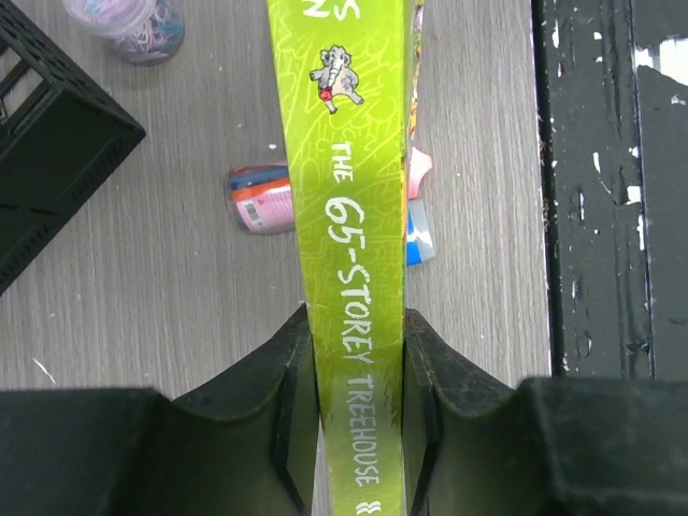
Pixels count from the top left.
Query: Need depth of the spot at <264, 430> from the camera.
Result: Around 6.5 centimetres
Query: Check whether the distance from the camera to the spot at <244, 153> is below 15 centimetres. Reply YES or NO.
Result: NO
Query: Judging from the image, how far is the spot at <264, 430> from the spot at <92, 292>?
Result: Around 34.0 centimetres
